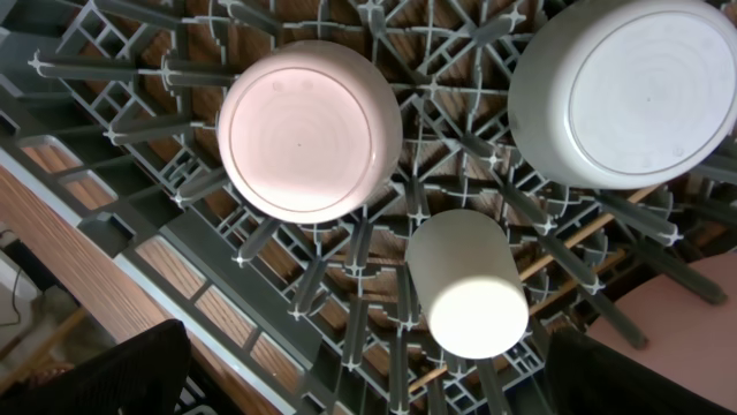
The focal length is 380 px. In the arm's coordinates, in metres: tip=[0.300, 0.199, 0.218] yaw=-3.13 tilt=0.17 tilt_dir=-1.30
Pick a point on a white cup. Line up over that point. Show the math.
White cup: at (462, 264)
Spot straight below the gripper: (378, 204)
Offset right in the image ≈ 0.050 m
Offset up in the image ≈ -0.034 m
Image right, in the arm's axes = (cos(yaw), sin(yaw)) = (cos(-3.13), sin(-3.13)) = (-1.000, -0.012)
Image up, in the arm's axes = (-sin(yaw), cos(yaw)) = (0.012, -1.000)
Move = offset right × image right + offset up × image up = 0.050 × (-1.000, -0.012) + (-0.034) × (0.012, -1.000) = (-0.050, 0.033) m
New position = tip + move = (0.300, 0.199) + (-0.050, 0.033) = (0.250, 0.232) m
Length of the move = √((-0.050)² + 0.033²) = 0.060 m
Lined up to begin with (within 0.02 m)? 0.060 ≥ 0.02, so no
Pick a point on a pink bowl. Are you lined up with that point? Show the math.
Pink bowl: at (311, 120)
Spot straight below the gripper: (378, 204)
Offset right in the image ≈ -0.037 m
Offset up in the image ≈ 0.046 m
Image right, in the arm's axes = (cos(yaw), sin(yaw)) = (cos(-3.13), sin(-3.13)) = (-1.000, -0.012)
Image up, in the arm's axes = (-sin(yaw), cos(yaw)) = (0.012, -1.000)
Move = offset right × image right + offset up × image up = -0.037 × (-1.000, -0.012) + 0.046 × (0.012, -1.000) = (0.038, -0.046) m
New position = tip + move = (0.300, 0.199) + (0.038, -0.046) = (0.338, 0.153) m
Length of the move = √(0.038² + (-0.046)²) = 0.060 m
Lined up (within 0.02 m)? 0.060 ≥ 0.02, so no
